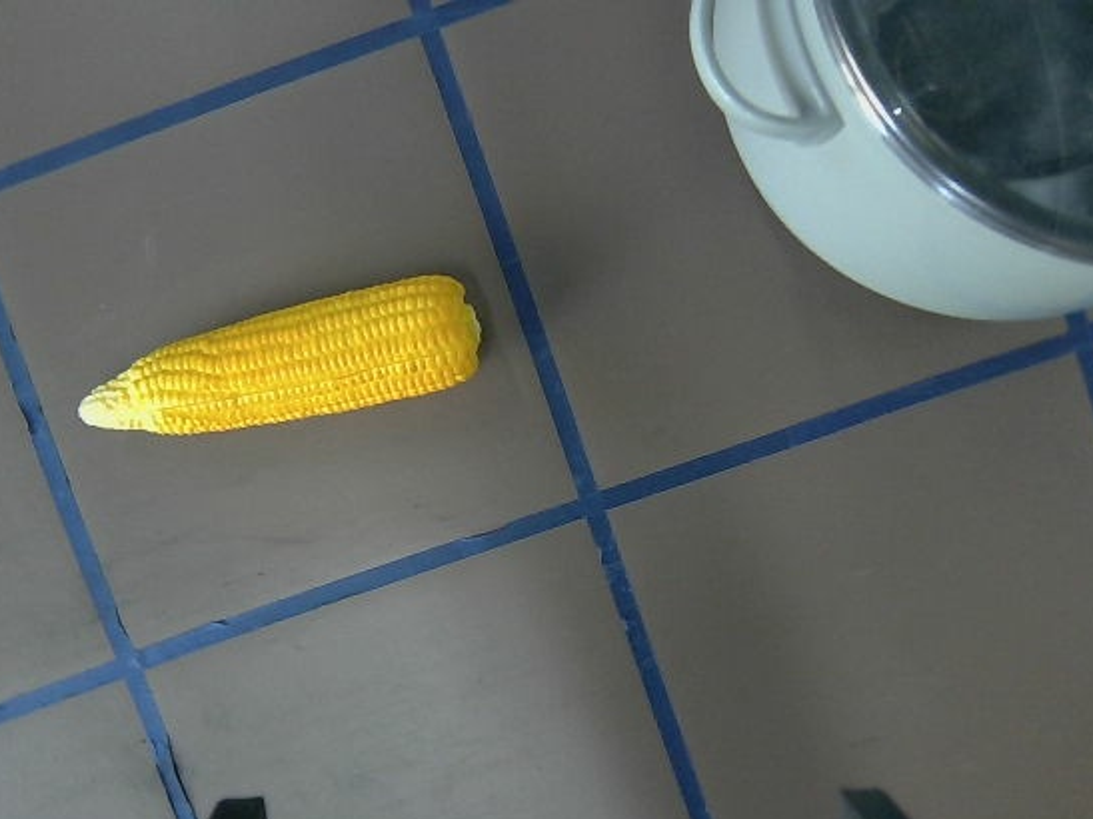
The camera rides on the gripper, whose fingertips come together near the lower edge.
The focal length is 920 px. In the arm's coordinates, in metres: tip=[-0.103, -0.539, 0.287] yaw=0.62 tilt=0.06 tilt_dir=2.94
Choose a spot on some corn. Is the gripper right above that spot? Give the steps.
Corn: at (392, 340)
Going straight down, the gripper lands at: (523, 567)
Offset right in the picture ≈ -0.055 m
Offset up in the picture ≈ 0.105 m
Picture right, in the arm's axes = (cos(yaw), sin(yaw)) = (cos(0.62), sin(0.62)) = (0.814, 0.581)
Picture up, in the arm's axes = (-sin(yaw), cos(yaw)) = (-0.581, 0.814)
Move = offset right × picture right + offset up × picture up = -0.055 × (0.814, 0.581) + 0.105 × (-0.581, 0.814) = (-0.106, 0.054) m
New position = tip + move = (-0.103, -0.539) + (-0.106, 0.054) = (-0.209, -0.485) m
Distance to move = √((-0.106)² + 0.054²) = 0.119 m
Lined up (within 0.02 m)? 0.119 ≥ 0.02, so no
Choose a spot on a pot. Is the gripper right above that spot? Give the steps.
Pot: at (920, 138)
Going straight down, the gripper lands at: (523, 567)
Offset right in the picture ≈ 0.125 m
Offset up in the picture ≈ 0.158 m
Picture right, in the arm's axes = (cos(yaw), sin(yaw)) = (cos(0.62), sin(0.62)) = (0.814, 0.581)
Picture up, in the arm's axes = (-sin(yaw), cos(yaw)) = (-0.581, 0.814)
Move = offset right × picture right + offset up × picture up = 0.125 × (0.814, 0.581) + 0.158 × (-0.581, 0.814) = (0.010, 0.201) m
New position = tip + move = (-0.103, -0.539) + (0.010, 0.201) = (-0.093, -0.338) m
Distance to move = √(0.010² + 0.201²) = 0.201 m
Lined up (within 0.02 m)? 0.201 ≥ 0.02, so no
